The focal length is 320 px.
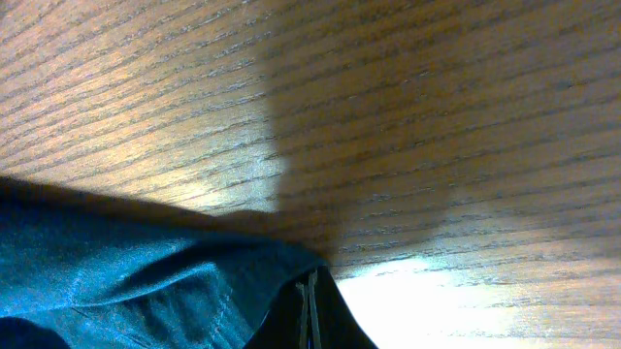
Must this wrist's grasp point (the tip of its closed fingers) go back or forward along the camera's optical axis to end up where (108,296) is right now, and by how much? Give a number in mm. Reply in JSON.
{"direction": "forward", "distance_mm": 21}

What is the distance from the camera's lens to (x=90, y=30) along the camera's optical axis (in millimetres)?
77

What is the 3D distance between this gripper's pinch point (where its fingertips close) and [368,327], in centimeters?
2.5

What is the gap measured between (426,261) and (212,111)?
0.069 m

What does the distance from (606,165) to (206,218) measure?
99mm

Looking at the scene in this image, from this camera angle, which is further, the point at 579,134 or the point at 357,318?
the point at 357,318

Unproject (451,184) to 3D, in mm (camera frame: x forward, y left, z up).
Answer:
(74, -34, -3)

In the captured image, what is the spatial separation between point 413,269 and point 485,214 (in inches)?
0.97

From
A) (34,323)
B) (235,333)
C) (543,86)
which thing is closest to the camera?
(543,86)

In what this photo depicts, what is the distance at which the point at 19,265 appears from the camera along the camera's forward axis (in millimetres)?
117

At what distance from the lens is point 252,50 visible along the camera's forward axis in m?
0.070

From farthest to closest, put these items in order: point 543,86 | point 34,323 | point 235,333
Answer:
point 34,323 > point 235,333 > point 543,86

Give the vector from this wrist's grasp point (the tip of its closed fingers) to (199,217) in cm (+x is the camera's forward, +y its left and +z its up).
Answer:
(0.1, 3.3, 2.1)

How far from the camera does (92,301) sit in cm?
11.8

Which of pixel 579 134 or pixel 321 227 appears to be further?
pixel 321 227

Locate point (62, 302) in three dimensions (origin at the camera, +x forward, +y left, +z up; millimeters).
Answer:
(122, 96, -51)

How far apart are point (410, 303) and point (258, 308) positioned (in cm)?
4.8

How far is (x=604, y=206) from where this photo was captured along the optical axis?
0.068m

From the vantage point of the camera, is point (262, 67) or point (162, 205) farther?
point (162, 205)

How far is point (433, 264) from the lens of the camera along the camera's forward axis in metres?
0.085

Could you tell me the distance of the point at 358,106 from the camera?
0.071 meters

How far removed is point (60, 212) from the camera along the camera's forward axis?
0.358 feet

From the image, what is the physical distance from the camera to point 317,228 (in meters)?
0.088

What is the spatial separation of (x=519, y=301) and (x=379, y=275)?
0.037 metres

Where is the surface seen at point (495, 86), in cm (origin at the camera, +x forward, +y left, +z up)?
(6.3, -3.8, 1.7)

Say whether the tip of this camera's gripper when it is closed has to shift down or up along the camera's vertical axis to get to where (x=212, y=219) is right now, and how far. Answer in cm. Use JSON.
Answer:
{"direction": "up", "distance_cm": 2.1}

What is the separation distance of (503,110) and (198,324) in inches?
4.59
